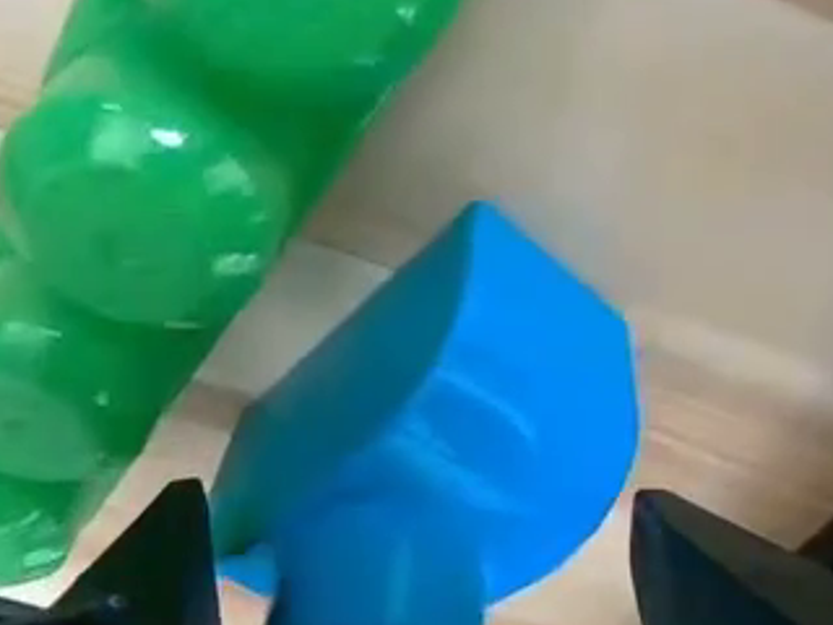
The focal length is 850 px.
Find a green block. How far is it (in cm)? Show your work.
Pixel: (141, 220)
Edges: (33, 103), (266, 270)
Apparent span = sqrt((266 - 33)^2 + (270 - 103)^2) = 287 px
Actual span ≈ 2.5 cm
Depth = focal length * actual span / apparent span = 850 * 2.5 / 287 = 7.4 cm
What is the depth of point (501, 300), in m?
0.100
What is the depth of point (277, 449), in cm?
12.1
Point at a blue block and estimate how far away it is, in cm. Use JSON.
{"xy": [425, 496], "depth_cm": 9.9}
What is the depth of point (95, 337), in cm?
9.1
